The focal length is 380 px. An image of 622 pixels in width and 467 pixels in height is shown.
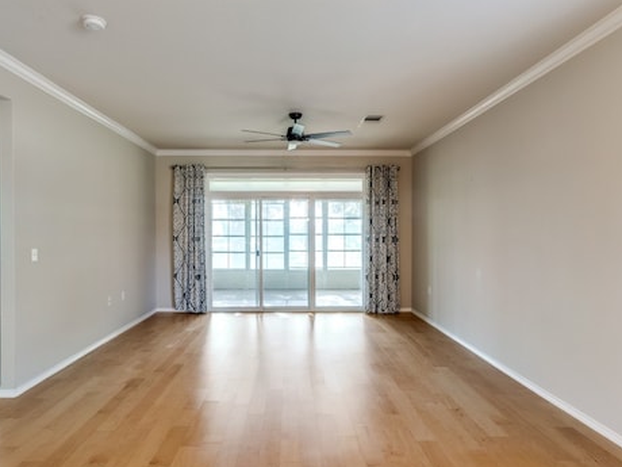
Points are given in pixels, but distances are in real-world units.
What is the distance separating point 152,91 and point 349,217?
378cm

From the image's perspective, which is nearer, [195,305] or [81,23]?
[81,23]

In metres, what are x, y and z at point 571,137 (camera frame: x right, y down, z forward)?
(1.90, -0.70, 2.92)

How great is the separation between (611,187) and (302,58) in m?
2.30

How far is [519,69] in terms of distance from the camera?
10.8 ft

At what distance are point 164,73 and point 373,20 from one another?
1817 mm

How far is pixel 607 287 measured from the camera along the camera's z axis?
103 inches

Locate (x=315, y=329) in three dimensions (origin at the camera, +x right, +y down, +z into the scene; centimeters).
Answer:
(5, 132, 530)

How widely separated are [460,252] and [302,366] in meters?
2.36

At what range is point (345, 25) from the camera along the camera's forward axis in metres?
2.51

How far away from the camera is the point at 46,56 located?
9.36 ft

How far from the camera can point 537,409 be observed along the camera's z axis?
2.99 metres

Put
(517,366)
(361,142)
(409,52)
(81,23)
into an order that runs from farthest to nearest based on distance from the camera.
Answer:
(361,142), (517,366), (409,52), (81,23)

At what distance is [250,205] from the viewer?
6.43 m

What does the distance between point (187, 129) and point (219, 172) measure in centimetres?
135

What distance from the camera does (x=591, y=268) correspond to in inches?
108

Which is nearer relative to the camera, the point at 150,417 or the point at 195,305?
the point at 150,417

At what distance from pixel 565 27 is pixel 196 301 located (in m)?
5.66

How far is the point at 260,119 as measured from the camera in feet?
15.1

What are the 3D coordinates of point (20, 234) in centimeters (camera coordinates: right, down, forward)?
(-245, 1, 311)

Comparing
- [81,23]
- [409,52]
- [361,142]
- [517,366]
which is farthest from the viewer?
[361,142]

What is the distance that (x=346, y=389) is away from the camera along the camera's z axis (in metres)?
3.30
